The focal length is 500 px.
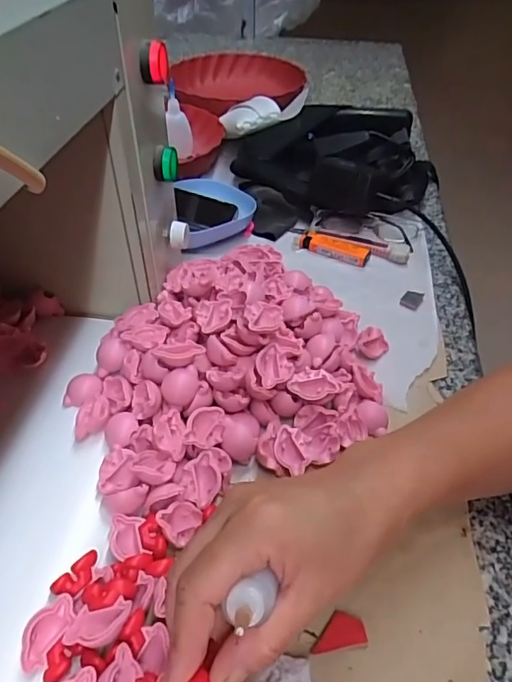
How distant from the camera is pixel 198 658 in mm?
210

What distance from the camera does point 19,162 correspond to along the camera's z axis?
21.0cm

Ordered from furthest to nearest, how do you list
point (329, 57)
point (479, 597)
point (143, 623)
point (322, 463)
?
1. point (329, 57)
2. point (322, 463)
3. point (479, 597)
4. point (143, 623)

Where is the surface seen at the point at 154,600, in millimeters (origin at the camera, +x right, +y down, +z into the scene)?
(-59, 151, 289)

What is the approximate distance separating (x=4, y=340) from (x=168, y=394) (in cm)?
15.3

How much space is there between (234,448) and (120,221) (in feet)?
0.653

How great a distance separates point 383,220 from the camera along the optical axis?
611 mm

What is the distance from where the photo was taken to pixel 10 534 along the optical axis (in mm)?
336

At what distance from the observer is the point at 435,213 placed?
65.1 cm

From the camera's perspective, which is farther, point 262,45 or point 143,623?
point 262,45

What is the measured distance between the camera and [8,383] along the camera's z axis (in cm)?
40.3

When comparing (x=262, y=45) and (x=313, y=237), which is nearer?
(x=313, y=237)

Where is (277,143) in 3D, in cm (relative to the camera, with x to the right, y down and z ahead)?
(3.0, -27.2, 68.3)

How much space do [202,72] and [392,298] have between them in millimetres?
711

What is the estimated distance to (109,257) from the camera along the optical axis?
0.420 m

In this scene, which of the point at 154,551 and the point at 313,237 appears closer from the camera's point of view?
the point at 154,551

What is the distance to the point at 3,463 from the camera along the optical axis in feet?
1.192

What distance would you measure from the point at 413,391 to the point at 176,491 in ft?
0.718

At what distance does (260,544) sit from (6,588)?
199 millimetres

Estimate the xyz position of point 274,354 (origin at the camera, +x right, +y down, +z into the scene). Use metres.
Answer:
(0.014, 0.011, 0.390)

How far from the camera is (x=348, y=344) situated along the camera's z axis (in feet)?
1.506

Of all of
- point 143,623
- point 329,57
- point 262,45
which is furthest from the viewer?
point 262,45

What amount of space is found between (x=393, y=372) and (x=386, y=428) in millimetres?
62
